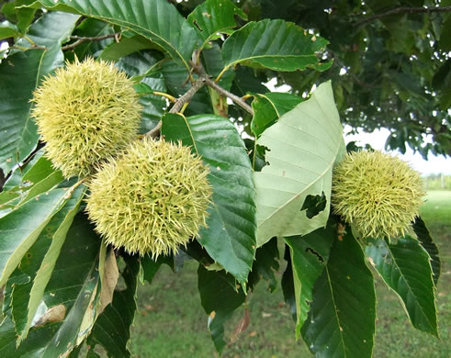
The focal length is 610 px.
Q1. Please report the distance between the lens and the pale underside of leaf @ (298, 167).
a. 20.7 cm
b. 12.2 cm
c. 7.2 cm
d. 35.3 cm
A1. d

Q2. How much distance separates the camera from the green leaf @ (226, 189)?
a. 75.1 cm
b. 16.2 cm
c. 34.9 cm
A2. c

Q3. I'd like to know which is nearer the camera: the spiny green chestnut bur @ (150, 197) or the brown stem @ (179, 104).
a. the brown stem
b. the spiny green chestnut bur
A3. b

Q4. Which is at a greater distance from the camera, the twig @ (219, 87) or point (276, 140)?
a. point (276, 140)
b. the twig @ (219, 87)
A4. b

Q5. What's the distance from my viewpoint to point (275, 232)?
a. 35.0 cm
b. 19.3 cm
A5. a

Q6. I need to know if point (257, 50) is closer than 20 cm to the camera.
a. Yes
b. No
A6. b

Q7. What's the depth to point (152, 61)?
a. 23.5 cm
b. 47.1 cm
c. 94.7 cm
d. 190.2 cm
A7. b

